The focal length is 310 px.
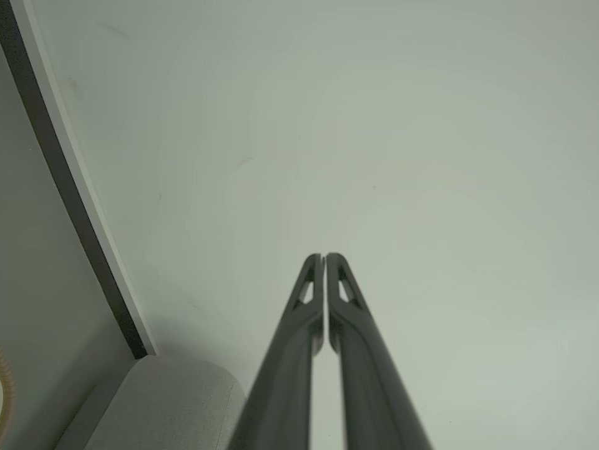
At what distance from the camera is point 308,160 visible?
0.488m

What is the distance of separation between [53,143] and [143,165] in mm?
136

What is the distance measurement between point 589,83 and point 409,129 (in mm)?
264

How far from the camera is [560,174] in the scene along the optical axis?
0.464 m

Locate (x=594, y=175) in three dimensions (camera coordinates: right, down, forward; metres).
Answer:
(0.484, -0.083, 0.460)

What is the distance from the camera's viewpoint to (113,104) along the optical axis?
0.466m

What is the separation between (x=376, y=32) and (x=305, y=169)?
211mm

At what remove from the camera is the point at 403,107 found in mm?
444

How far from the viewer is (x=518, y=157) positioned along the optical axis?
45.9 cm

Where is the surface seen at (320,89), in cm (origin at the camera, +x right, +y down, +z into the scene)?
(3.0, -19.5, 44.2)

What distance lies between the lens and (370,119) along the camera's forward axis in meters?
0.455

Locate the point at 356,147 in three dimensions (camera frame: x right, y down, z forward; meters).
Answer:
(0.089, -0.120, 0.474)

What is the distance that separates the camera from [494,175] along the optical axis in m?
0.475

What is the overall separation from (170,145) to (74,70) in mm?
163

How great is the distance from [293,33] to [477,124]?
0.295m

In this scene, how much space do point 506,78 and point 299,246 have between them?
0.410 m

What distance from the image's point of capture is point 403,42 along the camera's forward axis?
408 mm

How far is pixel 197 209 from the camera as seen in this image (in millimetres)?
534
